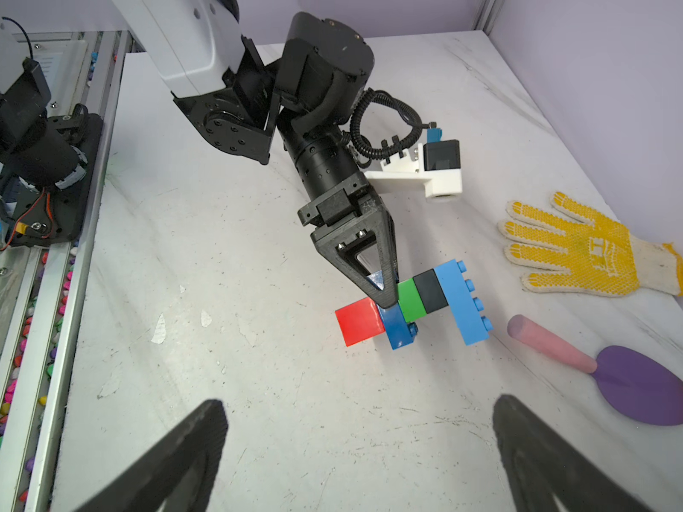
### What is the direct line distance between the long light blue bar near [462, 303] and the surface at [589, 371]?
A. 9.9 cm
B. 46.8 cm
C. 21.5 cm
C

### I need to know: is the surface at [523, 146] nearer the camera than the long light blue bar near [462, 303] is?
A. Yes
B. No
B

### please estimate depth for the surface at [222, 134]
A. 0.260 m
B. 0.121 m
A

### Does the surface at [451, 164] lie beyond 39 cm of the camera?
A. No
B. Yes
A

